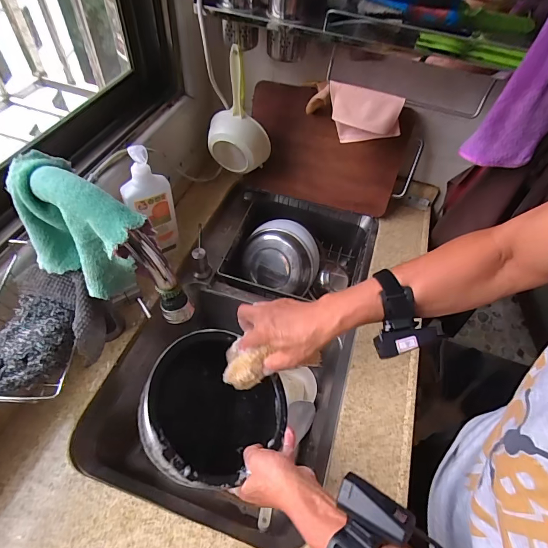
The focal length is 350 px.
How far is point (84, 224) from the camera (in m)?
0.31
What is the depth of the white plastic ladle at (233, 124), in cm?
74.1
